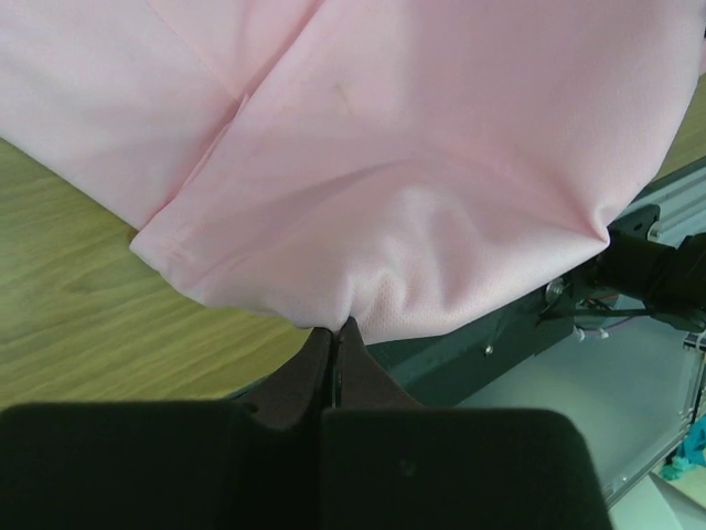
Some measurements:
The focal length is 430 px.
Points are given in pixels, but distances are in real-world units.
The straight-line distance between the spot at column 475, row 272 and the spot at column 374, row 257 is 4 cm.
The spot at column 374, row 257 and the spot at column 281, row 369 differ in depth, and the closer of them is the spot at column 281, row 369.
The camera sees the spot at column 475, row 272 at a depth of 16 cm.
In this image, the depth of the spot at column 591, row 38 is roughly 17 cm.
